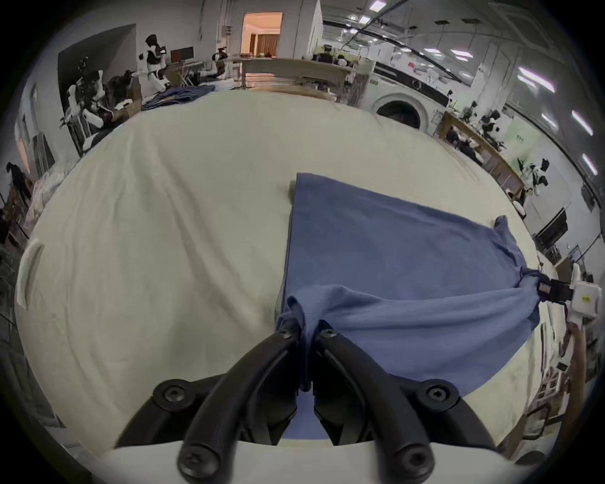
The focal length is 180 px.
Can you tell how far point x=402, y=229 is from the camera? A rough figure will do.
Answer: About 205 mm
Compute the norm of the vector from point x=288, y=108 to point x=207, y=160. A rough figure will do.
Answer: About 344 mm
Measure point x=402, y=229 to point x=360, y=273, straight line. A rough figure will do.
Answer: About 94 mm
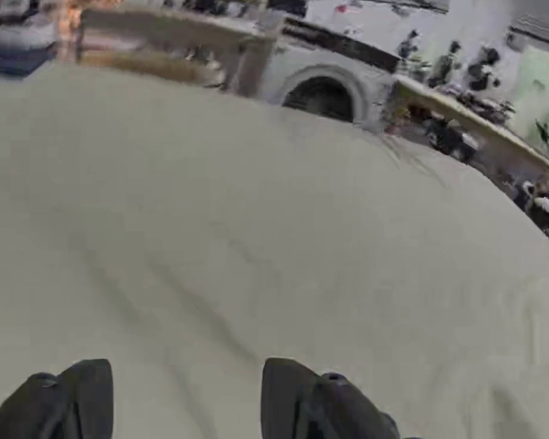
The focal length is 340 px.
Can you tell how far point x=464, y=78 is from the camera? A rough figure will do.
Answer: About 4034 mm
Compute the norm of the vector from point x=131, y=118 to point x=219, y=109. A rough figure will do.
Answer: About 263 mm
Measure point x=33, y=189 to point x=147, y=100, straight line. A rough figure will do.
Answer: About 434 mm
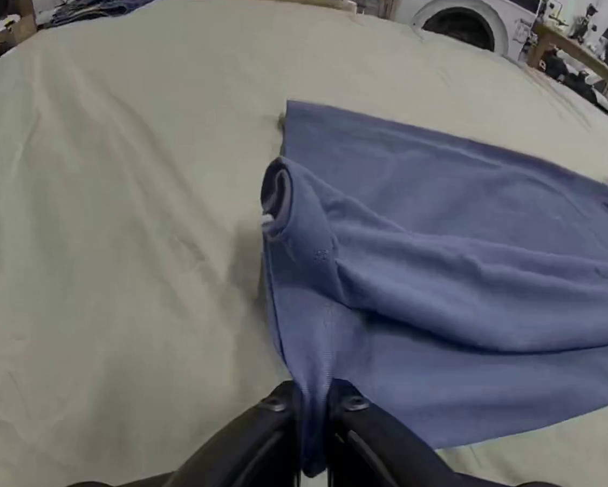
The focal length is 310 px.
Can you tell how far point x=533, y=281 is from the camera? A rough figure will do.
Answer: About 178 mm
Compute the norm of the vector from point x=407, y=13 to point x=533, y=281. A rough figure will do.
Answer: About 1240 mm
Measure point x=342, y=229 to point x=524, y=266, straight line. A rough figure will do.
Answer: About 141 mm
